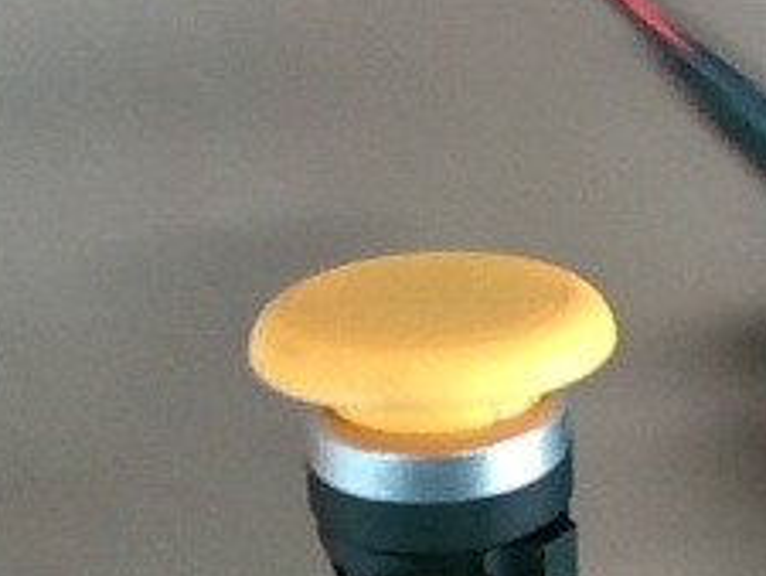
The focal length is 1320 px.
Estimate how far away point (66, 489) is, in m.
0.267
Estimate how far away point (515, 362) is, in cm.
13.4
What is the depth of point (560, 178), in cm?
24.2
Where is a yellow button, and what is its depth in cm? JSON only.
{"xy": [413, 339], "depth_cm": 13.5}
